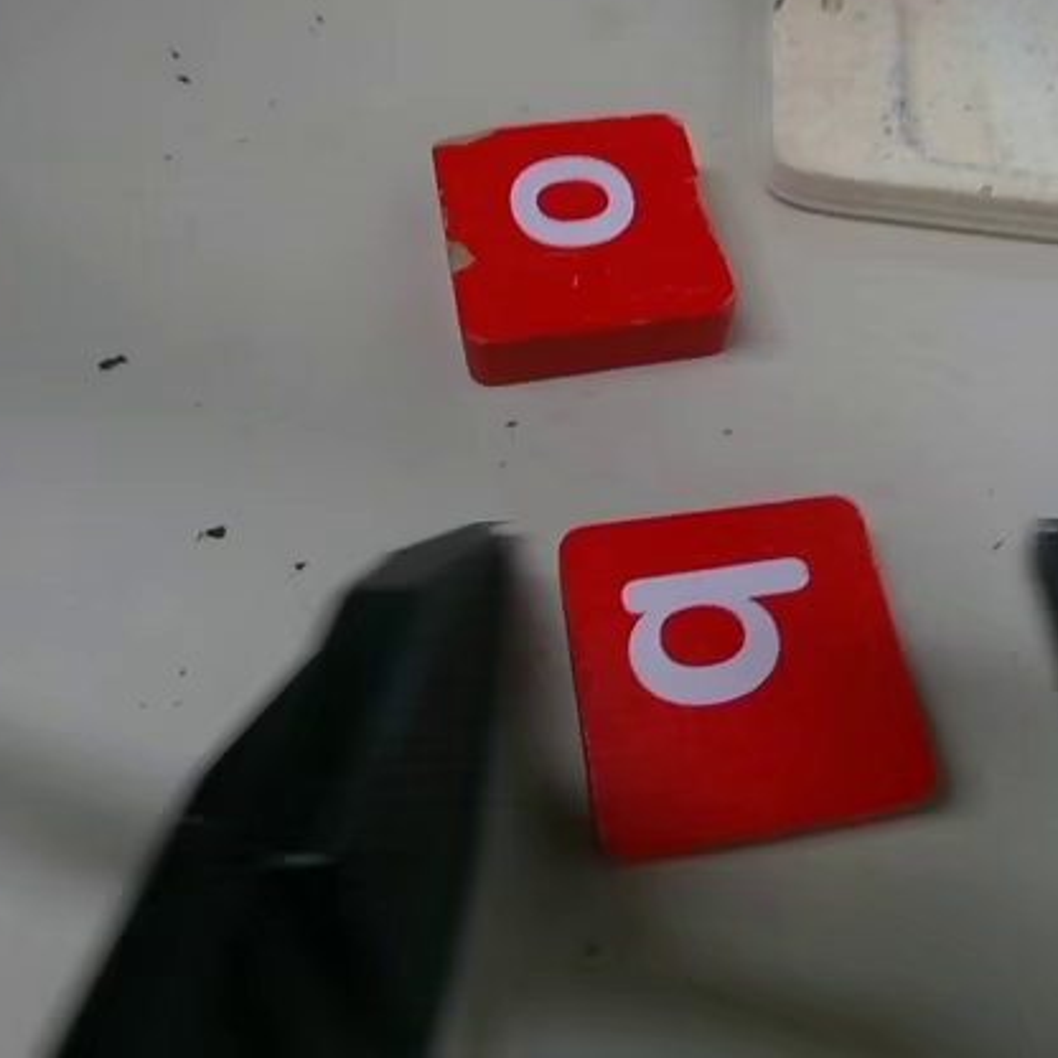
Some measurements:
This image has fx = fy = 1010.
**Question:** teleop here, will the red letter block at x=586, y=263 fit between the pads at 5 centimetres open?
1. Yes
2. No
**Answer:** 1

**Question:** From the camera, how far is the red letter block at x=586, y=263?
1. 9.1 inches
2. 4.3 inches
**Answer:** 2

